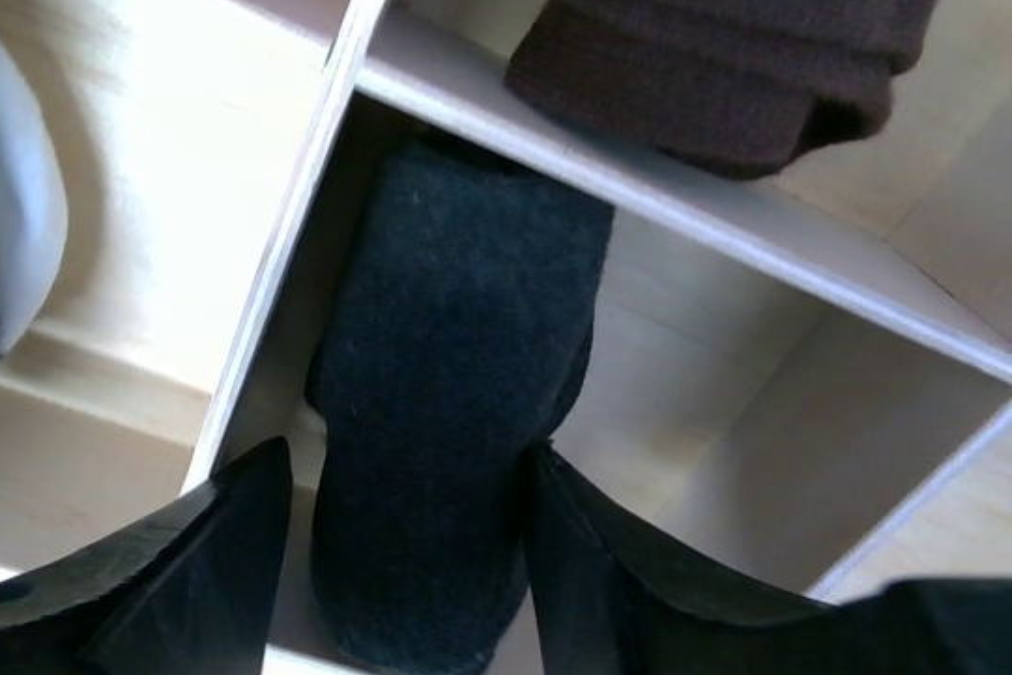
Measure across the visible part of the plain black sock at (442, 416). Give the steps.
Real span ≈ 4.1 cm
Opposite edges: (308, 380), (537, 442)
Span in pixels = sqrt((537 - 308)^2 + (442 - 380)^2) = 237 px
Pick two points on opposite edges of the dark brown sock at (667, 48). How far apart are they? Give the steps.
Real span ≈ 5.4 cm
Opposite edges: (517, 48), (921, 48)
Span in pixels = 921 - 517 = 404 px
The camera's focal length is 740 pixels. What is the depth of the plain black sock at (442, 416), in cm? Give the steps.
Distance = focal length * real span / span in pixels = 740 * 4.1 / 237 = 12.8 cm
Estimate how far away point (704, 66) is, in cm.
8.5
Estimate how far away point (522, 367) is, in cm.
11.8
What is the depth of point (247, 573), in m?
0.117
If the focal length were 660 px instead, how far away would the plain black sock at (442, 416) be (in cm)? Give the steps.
Distance = focal length * real span / span in pixels = 660 * 4.1 / 237 = 11.4 cm
